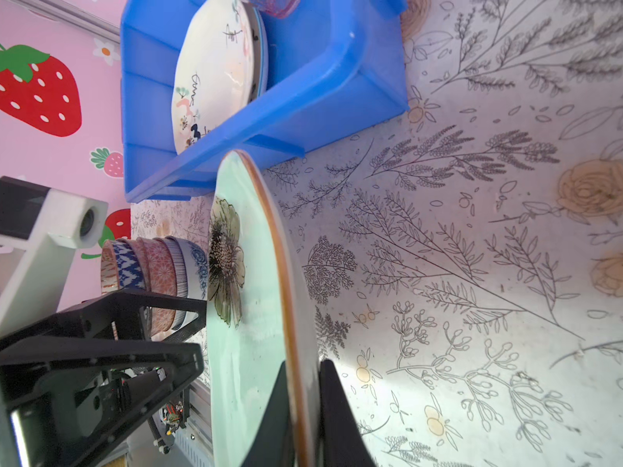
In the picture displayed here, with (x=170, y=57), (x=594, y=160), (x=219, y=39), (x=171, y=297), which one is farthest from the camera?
(x=170, y=57)

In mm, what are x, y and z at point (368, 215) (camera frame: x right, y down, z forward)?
(46, -14, 214)

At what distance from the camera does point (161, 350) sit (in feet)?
0.451

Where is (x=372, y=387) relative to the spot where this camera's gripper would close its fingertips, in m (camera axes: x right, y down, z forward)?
(0.051, 0.068, 0.120)

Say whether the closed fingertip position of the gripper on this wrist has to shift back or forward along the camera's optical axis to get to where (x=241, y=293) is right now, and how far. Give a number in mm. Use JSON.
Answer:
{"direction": "forward", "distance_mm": 78}

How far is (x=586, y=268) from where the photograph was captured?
0.133 meters

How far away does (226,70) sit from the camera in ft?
1.014

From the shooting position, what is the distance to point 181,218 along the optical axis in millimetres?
462

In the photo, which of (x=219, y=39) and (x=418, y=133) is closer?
(x=418, y=133)

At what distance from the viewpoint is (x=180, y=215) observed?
46.5 cm

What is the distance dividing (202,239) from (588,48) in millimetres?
424

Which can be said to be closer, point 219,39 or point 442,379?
point 442,379

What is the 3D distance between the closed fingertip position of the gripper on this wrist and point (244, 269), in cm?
8.4

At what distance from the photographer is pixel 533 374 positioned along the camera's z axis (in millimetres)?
148

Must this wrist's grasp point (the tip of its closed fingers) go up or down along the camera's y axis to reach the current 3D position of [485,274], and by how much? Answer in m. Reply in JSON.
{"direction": "up", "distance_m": 0.025}

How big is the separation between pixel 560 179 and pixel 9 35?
0.980 m

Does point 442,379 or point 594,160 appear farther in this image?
point 442,379

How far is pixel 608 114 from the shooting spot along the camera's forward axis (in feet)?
0.415

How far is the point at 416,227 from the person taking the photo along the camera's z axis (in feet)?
0.620

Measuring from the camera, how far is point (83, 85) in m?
0.655

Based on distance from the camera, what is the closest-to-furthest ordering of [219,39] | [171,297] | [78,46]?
[171,297] < [219,39] < [78,46]

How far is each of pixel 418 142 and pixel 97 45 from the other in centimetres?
90.3

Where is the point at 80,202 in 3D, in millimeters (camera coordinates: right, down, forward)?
(-143, -18, 160)

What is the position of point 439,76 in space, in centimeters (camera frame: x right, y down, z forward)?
(8.6, -9.9, 17.6)

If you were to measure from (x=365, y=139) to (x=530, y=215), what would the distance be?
121 mm

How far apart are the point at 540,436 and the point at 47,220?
301 millimetres

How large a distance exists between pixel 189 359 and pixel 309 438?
0.346 feet
